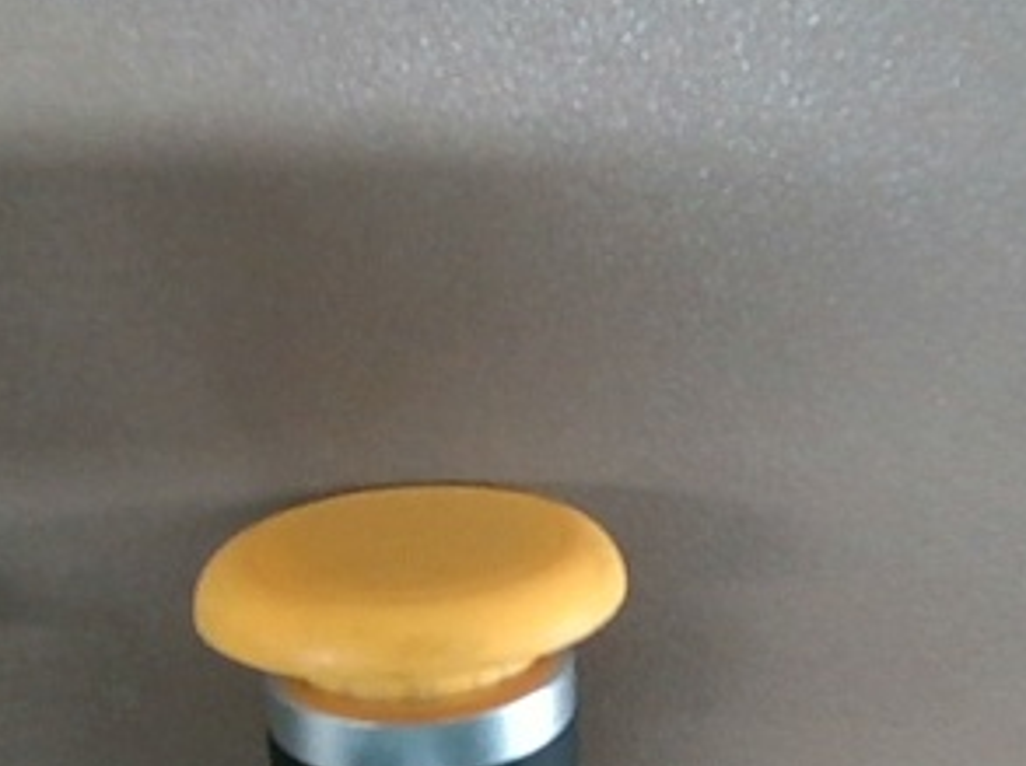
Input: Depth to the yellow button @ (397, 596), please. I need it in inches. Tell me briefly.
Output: About 4.9 inches from the camera.
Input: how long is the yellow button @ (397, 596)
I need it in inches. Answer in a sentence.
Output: It's about 1.6 inches long.
